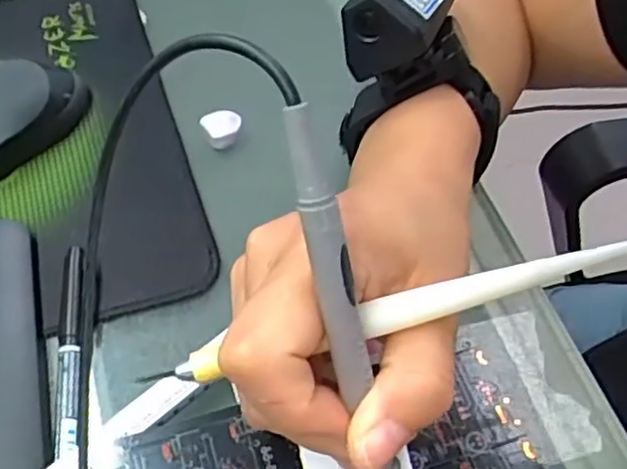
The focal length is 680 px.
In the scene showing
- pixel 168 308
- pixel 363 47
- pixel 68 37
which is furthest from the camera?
pixel 68 37

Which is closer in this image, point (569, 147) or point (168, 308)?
point (168, 308)

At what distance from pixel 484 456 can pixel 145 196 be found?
8.37 inches

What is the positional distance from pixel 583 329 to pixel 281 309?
1.396 feet

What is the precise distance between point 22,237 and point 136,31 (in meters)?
0.16

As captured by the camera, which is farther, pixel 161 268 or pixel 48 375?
pixel 161 268

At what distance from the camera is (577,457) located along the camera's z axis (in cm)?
28.7

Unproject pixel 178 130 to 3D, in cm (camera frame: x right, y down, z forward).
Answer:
(-7.4, -5.7, 37.6)

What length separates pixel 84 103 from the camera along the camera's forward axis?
380 millimetres

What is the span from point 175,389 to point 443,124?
0.490ft

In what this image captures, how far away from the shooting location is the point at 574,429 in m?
0.29

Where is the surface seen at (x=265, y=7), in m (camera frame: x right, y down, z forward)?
(-0.032, -0.152, 0.463)

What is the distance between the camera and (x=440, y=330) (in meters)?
0.20

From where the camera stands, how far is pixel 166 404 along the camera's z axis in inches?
10.40

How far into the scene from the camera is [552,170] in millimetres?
626

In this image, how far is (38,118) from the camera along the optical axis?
1.142 feet

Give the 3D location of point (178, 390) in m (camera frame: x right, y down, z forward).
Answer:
(-0.053, 0.062, 0.266)

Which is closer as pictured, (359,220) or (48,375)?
(359,220)

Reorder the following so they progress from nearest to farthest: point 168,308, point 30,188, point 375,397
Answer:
point 375,397 → point 168,308 → point 30,188

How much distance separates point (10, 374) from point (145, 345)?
2.22 inches

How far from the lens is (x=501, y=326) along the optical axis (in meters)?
0.31

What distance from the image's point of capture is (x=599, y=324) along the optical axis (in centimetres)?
54.0

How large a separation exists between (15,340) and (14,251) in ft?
0.16
